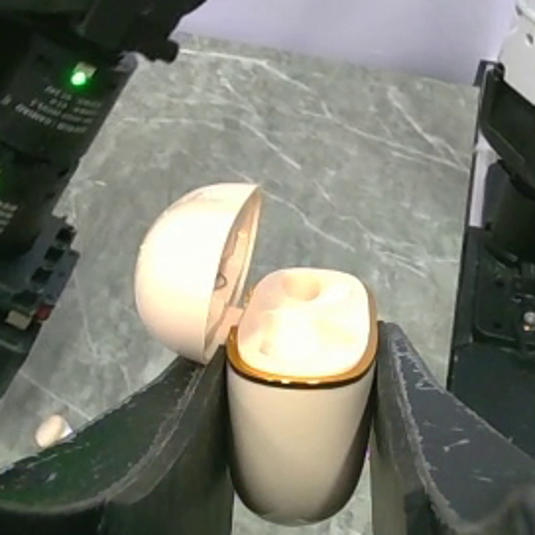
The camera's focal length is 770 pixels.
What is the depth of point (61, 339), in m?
0.471
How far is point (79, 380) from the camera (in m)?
0.450
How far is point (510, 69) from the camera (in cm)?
46.1
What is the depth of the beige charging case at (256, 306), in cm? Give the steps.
True size: about 5.1 cm
Edge pixels: (194, 193), (355, 484)
Size in the image = sqrt((355 - 194)^2 + (484 - 193)^2) = 333 px
Distance from the camera = focal length * true size / size in the image = 770 * 5.1 / 333 = 11.8 cm
